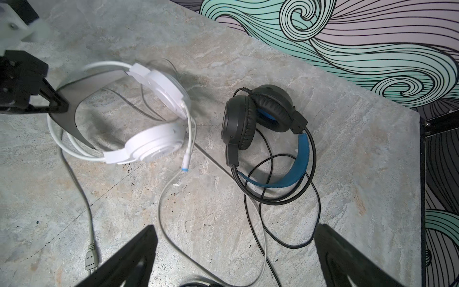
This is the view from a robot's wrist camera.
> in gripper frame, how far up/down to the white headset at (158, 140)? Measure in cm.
2.2 down
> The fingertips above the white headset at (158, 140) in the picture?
No
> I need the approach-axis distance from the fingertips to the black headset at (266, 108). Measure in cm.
23.1
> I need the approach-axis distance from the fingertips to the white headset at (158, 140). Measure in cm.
15.8
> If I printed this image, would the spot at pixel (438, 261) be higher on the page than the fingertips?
No
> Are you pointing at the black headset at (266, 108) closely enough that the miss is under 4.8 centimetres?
No
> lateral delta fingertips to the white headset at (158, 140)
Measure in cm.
11.5 to the left
